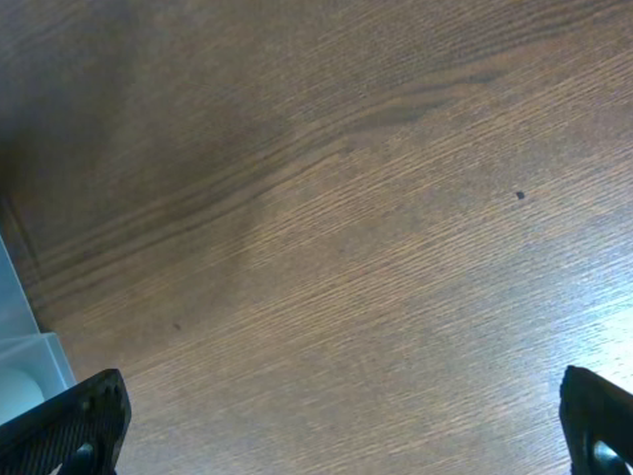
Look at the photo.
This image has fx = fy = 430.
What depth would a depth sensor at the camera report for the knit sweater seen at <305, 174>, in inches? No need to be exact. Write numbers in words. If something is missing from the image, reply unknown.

unknown

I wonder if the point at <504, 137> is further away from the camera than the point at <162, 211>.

no

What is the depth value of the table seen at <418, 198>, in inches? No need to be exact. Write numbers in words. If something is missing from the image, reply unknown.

ten inches

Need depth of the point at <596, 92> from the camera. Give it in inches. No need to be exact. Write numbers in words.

nine inches

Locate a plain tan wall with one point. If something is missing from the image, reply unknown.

unknown

